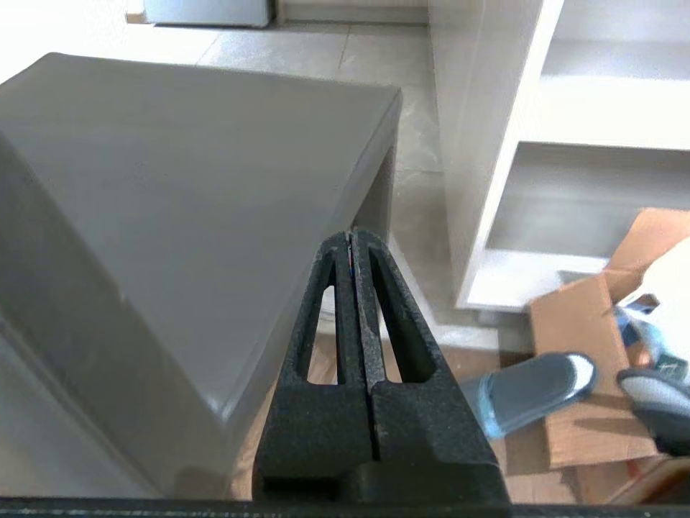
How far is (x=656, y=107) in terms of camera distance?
0.617 metres

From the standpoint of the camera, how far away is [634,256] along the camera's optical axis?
67.6 cm

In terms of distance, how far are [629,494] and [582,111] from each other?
473mm

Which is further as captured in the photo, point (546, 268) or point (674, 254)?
point (546, 268)

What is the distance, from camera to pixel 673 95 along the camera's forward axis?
64.0 centimetres

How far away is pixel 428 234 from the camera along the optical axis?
111.2 centimetres

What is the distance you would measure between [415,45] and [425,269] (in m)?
1.280

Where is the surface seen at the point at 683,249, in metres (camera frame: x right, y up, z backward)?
(0.440, 0.012, -0.622)

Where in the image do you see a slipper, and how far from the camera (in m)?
[528,391], 0.650 m

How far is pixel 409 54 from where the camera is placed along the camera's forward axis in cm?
186.8

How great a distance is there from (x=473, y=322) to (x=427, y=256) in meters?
0.196

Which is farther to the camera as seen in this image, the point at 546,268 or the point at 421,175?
the point at 421,175

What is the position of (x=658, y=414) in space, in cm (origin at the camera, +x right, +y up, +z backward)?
(32.8, -16.3, -49.7)

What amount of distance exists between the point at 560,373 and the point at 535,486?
0.664ft

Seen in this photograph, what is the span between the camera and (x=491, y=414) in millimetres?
668

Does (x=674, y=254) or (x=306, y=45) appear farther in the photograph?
(x=306, y=45)

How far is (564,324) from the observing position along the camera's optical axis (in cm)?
70.8

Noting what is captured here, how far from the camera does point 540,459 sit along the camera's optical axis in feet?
2.408
